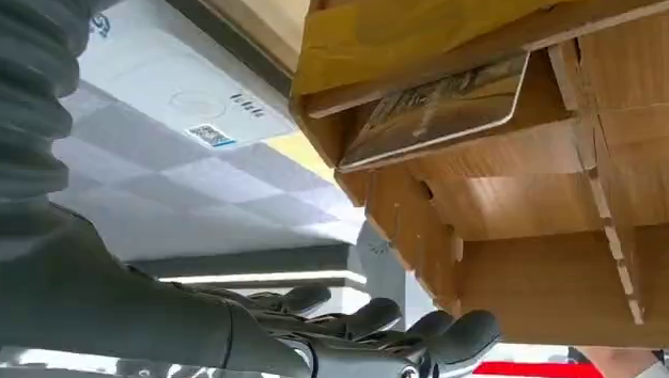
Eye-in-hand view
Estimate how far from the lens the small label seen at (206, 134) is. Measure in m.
0.298 metres

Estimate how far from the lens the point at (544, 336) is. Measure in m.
0.231 metres

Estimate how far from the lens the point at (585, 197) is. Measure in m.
0.219 metres

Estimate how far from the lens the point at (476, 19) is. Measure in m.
0.145 metres

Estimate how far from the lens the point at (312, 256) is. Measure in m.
3.646 metres

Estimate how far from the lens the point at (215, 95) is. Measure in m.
0.256 metres

